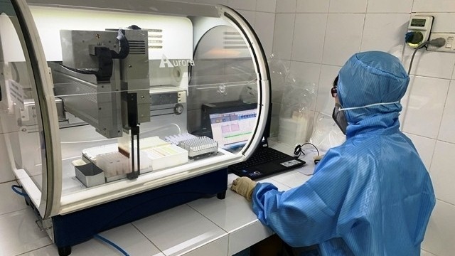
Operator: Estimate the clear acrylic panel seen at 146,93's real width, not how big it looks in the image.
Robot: 0.70 m
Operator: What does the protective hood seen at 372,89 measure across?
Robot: 0.26 m
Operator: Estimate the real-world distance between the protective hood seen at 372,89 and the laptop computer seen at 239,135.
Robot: 0.63 m
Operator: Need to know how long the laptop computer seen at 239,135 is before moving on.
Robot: 0.42 m
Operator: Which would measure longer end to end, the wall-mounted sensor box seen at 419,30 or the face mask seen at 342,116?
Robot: the face mask
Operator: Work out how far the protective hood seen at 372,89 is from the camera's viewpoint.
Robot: 1.49 m
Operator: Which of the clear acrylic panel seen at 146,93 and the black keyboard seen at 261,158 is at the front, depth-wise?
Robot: the clear acrylic panel
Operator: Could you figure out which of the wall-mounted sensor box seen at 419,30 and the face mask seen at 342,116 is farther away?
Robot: the wall-mounted sensor box
